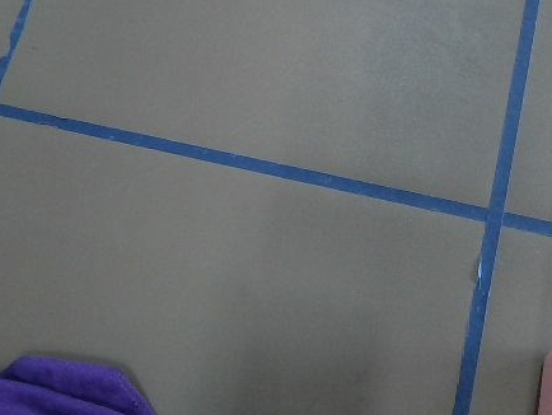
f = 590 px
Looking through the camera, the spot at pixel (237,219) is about 435 mm away.
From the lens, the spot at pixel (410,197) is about 422 mm away.
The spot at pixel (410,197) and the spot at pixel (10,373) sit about 308 mm from each other.
